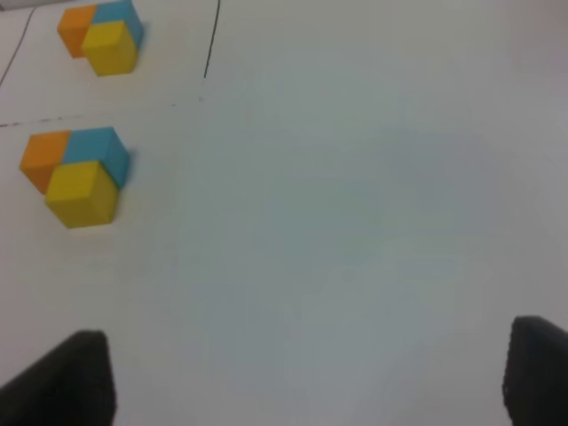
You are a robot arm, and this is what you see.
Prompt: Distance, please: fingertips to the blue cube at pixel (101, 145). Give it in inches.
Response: 14.9 inches

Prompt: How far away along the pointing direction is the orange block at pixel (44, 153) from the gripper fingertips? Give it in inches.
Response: 13.8 inches

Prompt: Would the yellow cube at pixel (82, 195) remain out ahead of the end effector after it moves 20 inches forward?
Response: no

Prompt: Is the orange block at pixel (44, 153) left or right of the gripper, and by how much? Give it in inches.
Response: left by 8.2 inches

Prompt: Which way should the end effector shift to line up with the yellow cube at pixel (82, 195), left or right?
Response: left

